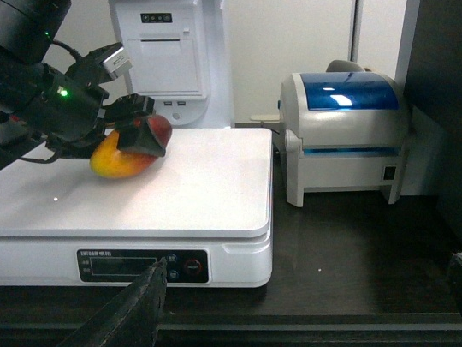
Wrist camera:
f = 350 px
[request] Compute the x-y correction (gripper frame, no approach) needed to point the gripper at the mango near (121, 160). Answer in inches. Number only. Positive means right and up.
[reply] (-7.0, -3.5)
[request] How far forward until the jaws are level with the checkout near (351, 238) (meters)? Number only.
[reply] 0.296
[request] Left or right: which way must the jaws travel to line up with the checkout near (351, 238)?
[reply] right
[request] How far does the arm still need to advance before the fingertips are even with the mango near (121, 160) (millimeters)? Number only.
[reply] 265
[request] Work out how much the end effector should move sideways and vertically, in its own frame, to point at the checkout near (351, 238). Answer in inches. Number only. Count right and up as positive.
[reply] (3.7, -8.5)
